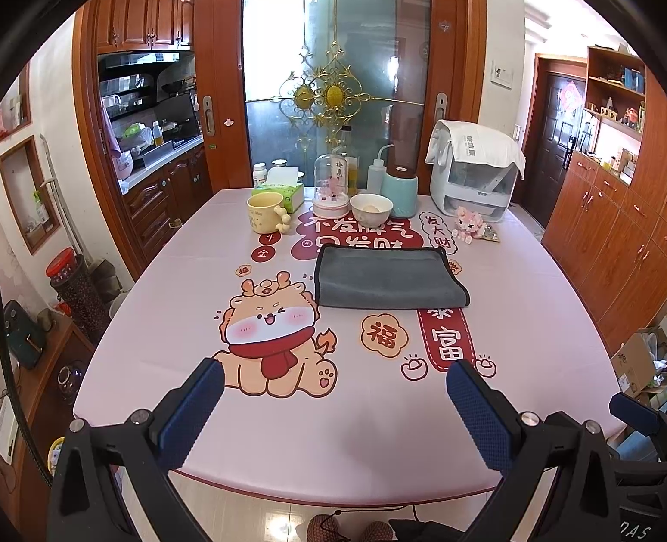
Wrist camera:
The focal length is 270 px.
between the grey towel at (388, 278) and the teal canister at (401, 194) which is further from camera teal canister
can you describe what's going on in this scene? two dark gripper arms reach over a big table with a pale pink cover that has a cartoon animal in a red scarf printed on it. a folded grey cloth lies in the middle, with a mug, a bowl and some other small things toward the back. behind it there's a wood-framed glass door with gold decoration, a kitchen on the left and wooden cabinets on the right.
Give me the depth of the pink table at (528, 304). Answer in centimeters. 48.0
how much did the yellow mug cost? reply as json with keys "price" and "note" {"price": null, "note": "can't tell the price from a photo"}
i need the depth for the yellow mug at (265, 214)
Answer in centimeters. 61.5
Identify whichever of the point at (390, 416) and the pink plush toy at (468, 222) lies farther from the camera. pink plush toy at (468, 222)
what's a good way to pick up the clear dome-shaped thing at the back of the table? hold it gently by its base with a steady grip and keep it upright, since the clear dome could be fragile or come loose.
